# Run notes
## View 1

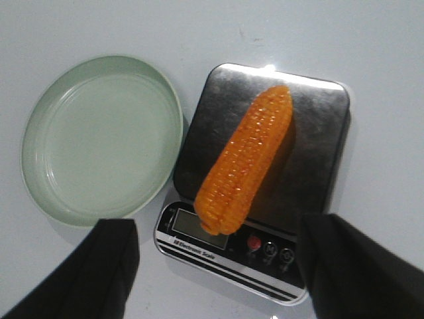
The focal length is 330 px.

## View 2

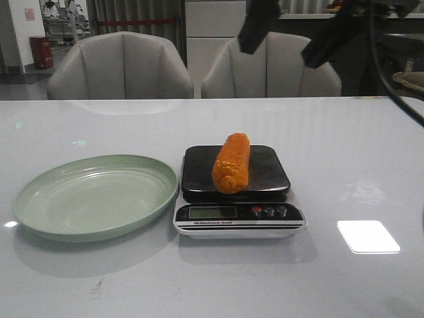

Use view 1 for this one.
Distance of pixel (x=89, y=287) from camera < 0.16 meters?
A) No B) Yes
B)
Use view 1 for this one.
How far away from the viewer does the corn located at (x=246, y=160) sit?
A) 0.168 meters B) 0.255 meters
B)
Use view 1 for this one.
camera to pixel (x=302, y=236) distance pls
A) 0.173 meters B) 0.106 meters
B)
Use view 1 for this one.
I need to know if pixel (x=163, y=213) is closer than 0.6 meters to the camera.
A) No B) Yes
B)
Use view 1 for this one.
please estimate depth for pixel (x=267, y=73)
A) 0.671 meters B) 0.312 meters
B)
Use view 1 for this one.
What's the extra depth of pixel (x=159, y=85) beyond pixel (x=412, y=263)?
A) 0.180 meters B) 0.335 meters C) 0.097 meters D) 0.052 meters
C)
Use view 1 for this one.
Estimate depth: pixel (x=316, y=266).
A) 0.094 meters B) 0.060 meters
A)
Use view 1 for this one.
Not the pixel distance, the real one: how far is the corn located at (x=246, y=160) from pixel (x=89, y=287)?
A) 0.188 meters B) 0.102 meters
A)
